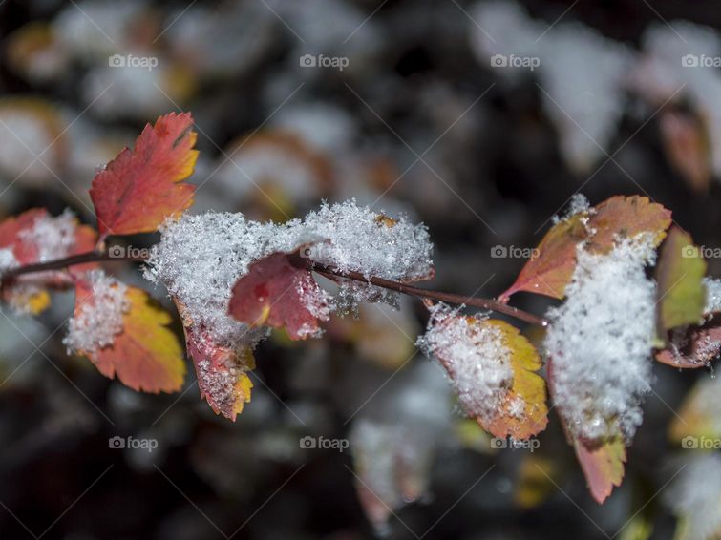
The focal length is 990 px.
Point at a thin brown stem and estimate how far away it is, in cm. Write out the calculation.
Pixel: (320, 270)
Endpoints: (10, 270), (545, 323)
Size in pixels = sqrt((545 - 10)**2 + (323 - 270)**2) = 538 px
True size ~ 9.3 cm
Distance = focal length * true size / size in pixels = 990 * 9.3 / 538 = 17.1 cm
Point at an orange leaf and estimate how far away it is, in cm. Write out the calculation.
Pixel: (589, 234)
Endpoints: (499, 297), (654, 203)
Size in pixels = sqrt((654 - 499)**2 + (297 - 203)**2) = 181 px
True size ~ 3.2 cm
Distance = focal length * true size / size in pixels = 990 * 3.2 / 181 = 17.5 cm
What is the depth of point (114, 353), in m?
0.196
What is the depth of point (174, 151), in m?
0.182
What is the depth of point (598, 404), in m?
0.164
